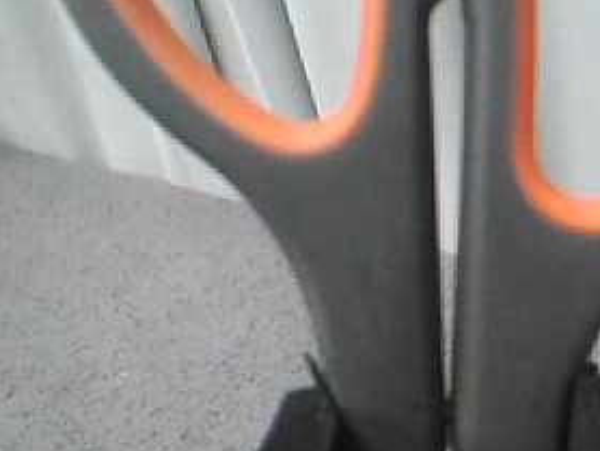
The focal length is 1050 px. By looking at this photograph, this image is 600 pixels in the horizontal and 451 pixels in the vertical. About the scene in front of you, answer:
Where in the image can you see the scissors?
(437, 72)

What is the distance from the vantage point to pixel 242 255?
0.568 metres

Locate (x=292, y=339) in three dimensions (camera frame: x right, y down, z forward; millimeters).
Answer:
(-3, 51, 484)

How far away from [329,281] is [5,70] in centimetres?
66.5

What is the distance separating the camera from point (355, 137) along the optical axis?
116 millimetres

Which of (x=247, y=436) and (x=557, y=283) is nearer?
(x=557, y=283)

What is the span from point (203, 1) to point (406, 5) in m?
0.471

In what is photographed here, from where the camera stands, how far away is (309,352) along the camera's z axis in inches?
18.56

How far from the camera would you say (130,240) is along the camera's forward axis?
0.617 meters

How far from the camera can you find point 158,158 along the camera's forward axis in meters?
0.675

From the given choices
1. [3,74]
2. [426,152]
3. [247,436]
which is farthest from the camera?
[3,74]

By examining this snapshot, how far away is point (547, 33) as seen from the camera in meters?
0.450

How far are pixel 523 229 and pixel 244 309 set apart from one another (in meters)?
0.401

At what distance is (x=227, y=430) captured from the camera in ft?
1.440

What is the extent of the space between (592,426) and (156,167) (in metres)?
0.597

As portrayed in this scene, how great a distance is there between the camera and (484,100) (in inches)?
4.52

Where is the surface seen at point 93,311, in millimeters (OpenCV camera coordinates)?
(-101, 43, 555)

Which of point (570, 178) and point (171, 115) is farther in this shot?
point (570, 178)
